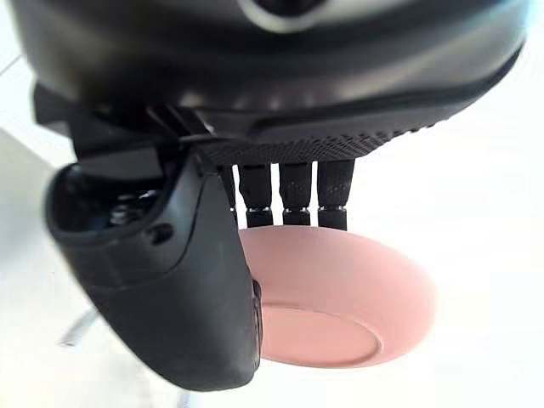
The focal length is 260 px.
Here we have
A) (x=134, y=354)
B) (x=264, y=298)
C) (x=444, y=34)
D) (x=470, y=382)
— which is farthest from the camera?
(x=470, y=382)

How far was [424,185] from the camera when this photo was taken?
20.43 inches

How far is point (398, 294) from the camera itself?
116 millimetres

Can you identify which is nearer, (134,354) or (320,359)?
(134,354)

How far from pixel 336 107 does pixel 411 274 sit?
98 mm

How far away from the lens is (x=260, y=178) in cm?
12.3

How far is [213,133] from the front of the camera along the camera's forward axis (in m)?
0.056

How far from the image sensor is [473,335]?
44.2 cm

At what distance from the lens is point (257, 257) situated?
116 mm

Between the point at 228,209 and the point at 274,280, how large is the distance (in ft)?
0.176

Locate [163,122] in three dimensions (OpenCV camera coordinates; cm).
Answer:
(-2.2, -1.9, 5.3)

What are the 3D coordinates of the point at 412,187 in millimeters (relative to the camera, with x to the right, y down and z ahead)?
(291, -55, 526)

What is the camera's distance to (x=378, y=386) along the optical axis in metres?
0.450

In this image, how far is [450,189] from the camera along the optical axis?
1.656ft

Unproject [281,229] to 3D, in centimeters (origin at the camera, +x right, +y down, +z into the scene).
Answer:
(0.5, 0.7, 12.1)

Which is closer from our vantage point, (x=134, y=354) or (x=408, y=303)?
(x=134, y=354)

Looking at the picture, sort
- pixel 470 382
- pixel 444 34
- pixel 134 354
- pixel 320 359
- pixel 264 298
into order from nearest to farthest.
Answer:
pixel 444 34 < pixel 134 354 < pixel 264 298 < pixel 320 359 < pixel 470 382

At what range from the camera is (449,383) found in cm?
41.9

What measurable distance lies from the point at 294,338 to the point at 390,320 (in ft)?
0.237

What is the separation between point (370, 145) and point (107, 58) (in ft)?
0.219

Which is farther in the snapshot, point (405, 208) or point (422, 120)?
point (405, 208)

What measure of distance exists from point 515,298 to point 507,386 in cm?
14.4

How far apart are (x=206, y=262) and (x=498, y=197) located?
2.000ft
